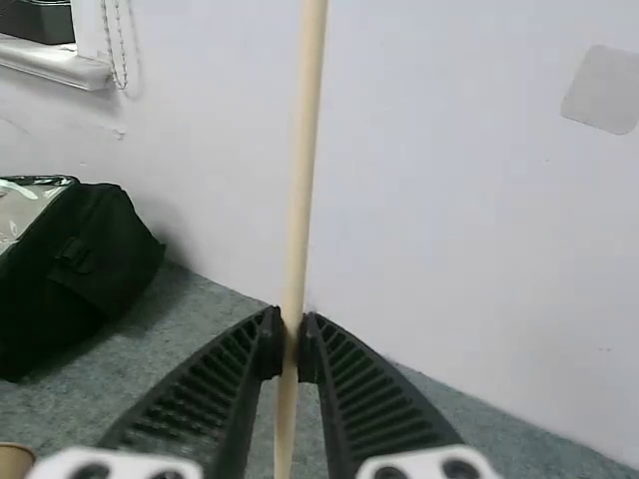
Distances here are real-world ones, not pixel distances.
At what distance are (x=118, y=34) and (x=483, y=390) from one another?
67.5cm

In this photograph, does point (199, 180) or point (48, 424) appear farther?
point (199, 180)

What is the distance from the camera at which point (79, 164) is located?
76.5cm

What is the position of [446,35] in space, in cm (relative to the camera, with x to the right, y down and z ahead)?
(11.4, -19.7, 43.5)

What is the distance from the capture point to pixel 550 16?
0.390m

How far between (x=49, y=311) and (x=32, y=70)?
15.05 inches

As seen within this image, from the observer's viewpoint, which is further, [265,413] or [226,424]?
[265,413]

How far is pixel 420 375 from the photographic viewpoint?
602mm

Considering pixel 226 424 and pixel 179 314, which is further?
pixel 179 314

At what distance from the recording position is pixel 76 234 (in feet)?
1.921

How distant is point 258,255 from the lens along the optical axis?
0.668 meters

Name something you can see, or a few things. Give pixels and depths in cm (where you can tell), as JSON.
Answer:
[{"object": "single chopstick", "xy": [299, 189]}, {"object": "bag", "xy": [71, 265], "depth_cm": 56.8}]

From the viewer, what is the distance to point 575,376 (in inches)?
20.29

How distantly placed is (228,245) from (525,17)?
48.3cm

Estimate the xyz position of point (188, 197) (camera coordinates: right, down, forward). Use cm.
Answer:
(-21.1, -6.5, 68.3)

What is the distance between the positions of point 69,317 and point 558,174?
1.942ft

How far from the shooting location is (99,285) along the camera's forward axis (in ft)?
1.971

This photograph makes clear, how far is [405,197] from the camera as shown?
521 millimetres
